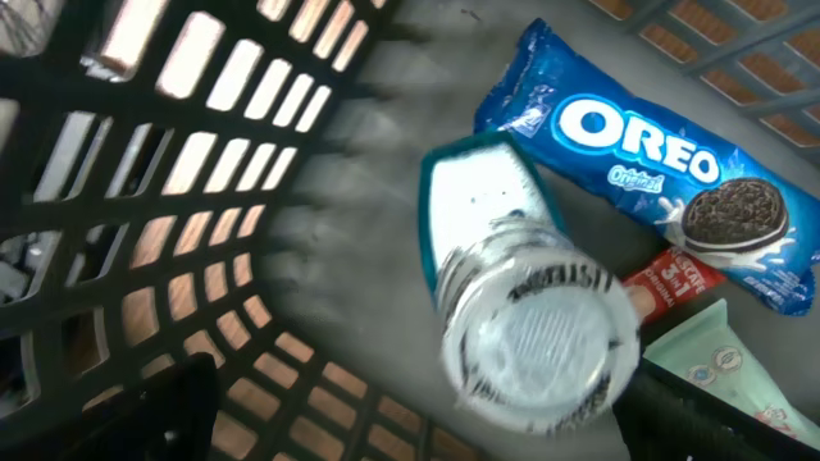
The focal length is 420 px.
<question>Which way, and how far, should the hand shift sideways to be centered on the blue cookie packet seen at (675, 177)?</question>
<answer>129 mm to the right</answer>
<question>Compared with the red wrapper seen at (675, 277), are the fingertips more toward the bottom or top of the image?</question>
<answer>bottom</answer>
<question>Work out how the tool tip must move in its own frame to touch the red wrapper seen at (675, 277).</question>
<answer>142 mm to the right, then 48 mm down, then 118 mm forward</answer>
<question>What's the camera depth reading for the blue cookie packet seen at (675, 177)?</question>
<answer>202 mm</answer>
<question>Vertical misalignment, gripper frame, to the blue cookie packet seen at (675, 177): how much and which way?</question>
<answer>7 mm up</answer>
